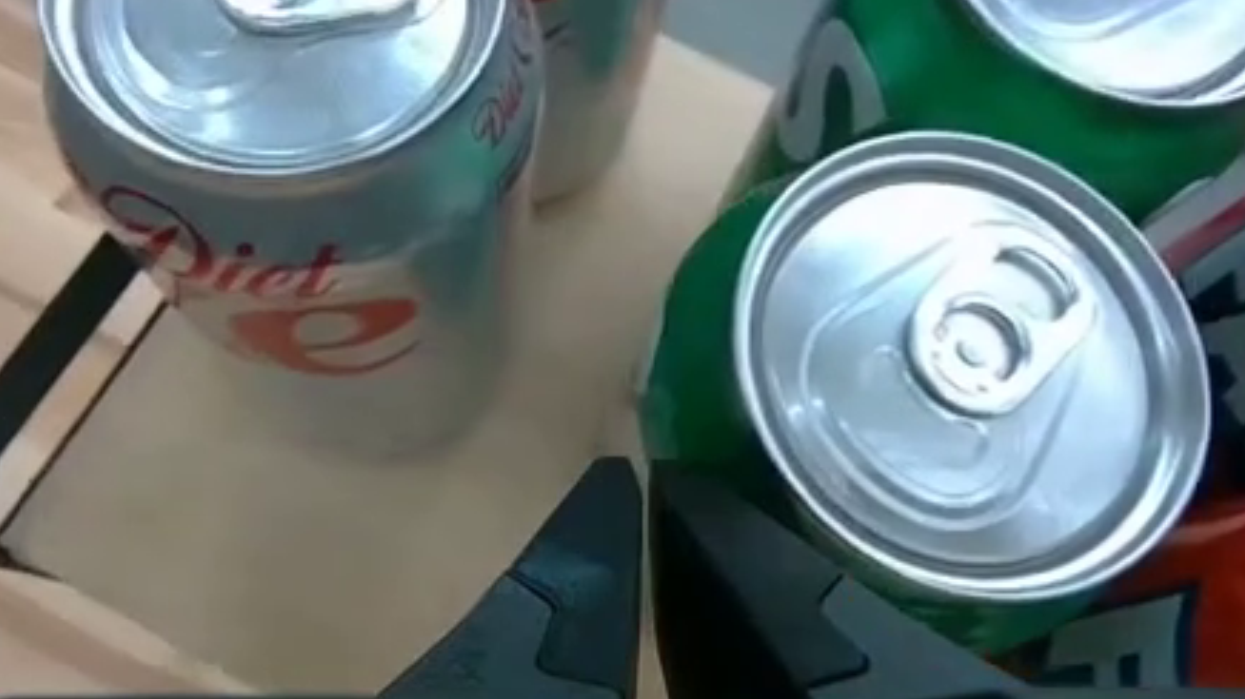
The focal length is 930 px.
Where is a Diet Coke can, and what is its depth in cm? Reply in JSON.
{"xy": [298, 129], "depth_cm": 10.4}
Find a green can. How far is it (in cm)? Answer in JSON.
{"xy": [966, 386], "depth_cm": 10.0}
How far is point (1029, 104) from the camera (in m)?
0.121
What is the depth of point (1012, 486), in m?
0.098
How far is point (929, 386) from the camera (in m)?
0.100
